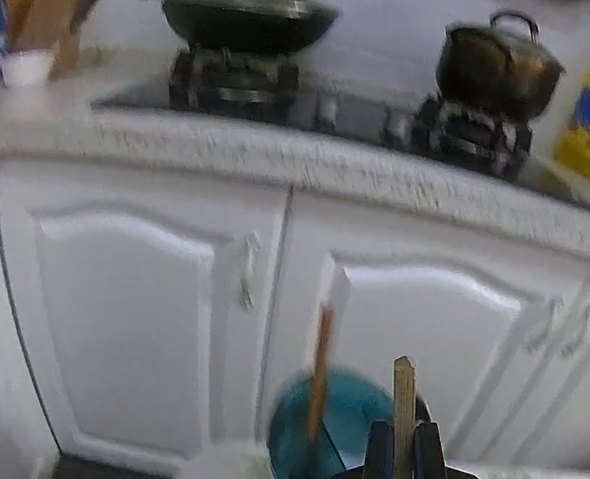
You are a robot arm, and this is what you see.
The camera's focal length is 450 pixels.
[request] From the camera's point of view, which is nearer: the surface at x=272, y=240 or the teal-rimmed utensil holder @ x=325, y=438?
[reply] The teal-rimmed utensil holder @ x=325, y=438
[request] Are the camera and the brown chopstick @ x=321, y=378 separated by more than 0.81 meters? True or false?
[reply] False
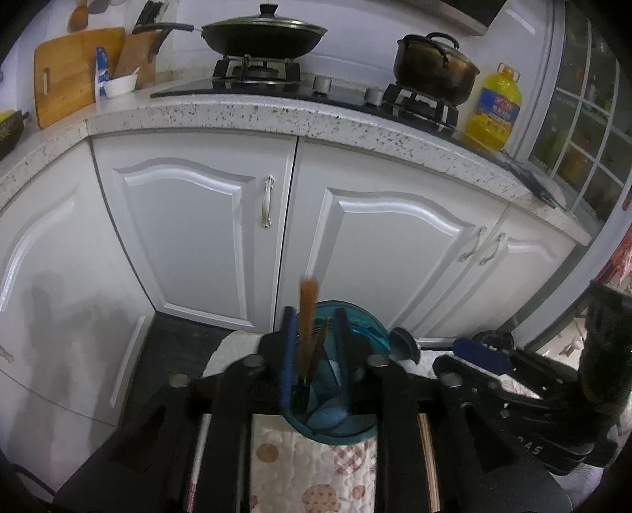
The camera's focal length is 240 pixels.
[request] From the camera's point of view, which is nearer: the surface at x=397, y=390 or the surface at x=407, y=85?
[reply] The surface at x=397, y=390
[request] Are the camera and the surface at x=492, y=217 separated by more than 0.97 meters? True or false?
[reply] False
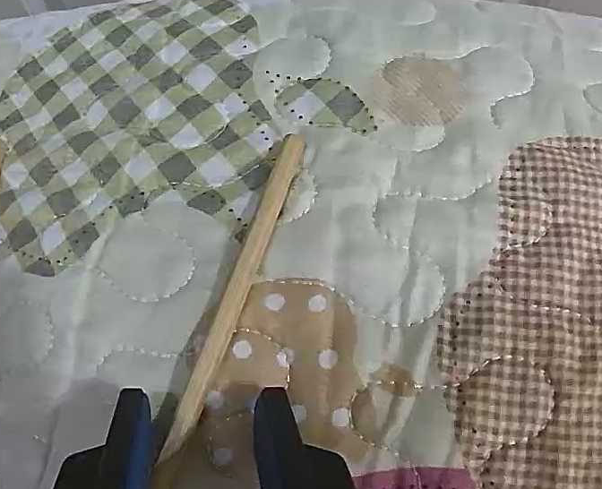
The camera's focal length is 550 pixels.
[request] From the camera's point of view, which is nearer: the surface at x=569, y=452 or the quilted patchwork cloth @ x=589, y=189?
[reply] The surface at x=569, y=452
[request] Are the camera and the surface at x=477, y=251 separated by more than 0.07 meters? True or false?
[reply] True
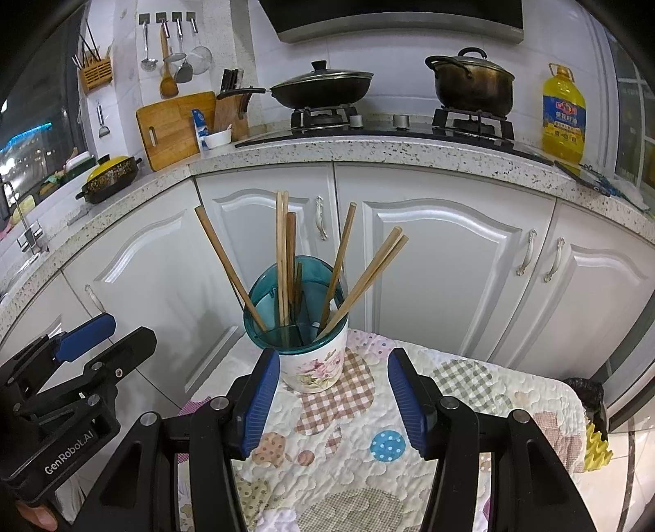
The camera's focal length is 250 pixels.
[request] From the camera's point of view, which is nearer: the white floral utensil holder @ x=313, y=370 or the surface at x=537, y=328?
[reply] The white floral utensil holder @ x=313, y=370
[request] Are the camera and the surface at x=346, y=148 separated by more than 0.2 meters? True or false?
[reply] True
